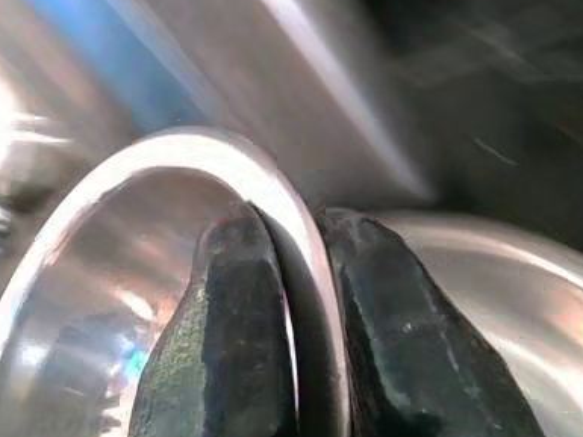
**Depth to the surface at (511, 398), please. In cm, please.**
6.3

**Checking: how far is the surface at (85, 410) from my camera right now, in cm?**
15.2

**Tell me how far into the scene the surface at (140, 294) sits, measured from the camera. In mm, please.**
154

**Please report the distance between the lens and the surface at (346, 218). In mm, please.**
88

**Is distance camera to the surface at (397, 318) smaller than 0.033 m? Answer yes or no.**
No.

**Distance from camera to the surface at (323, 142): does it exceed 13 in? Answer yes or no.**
No.

